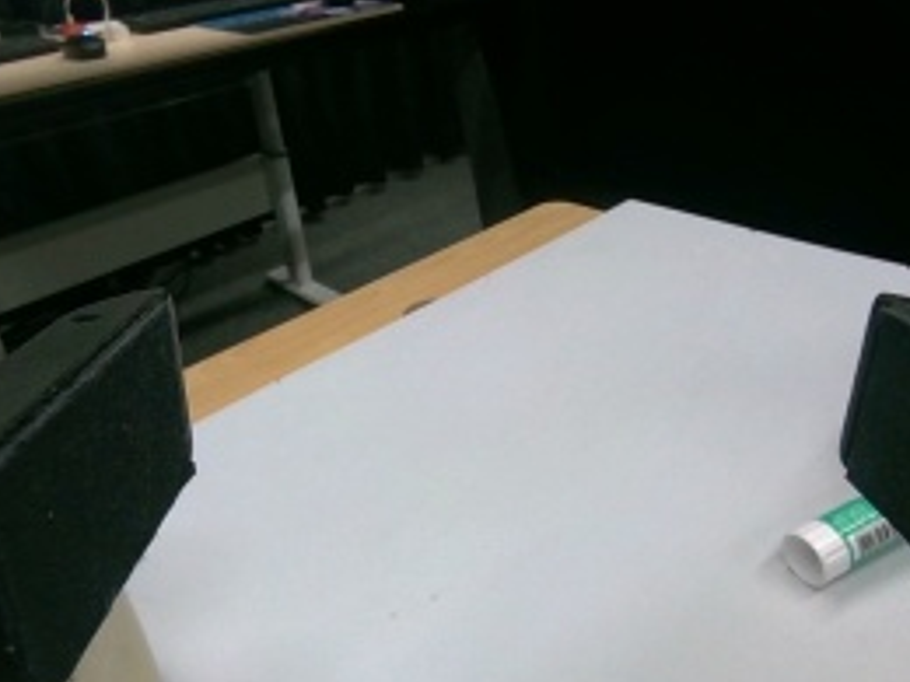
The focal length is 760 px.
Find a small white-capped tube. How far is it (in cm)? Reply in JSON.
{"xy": [834, 543], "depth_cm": 32.7}
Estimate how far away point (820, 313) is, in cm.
52.7
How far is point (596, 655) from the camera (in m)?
0.314
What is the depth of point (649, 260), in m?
0.617
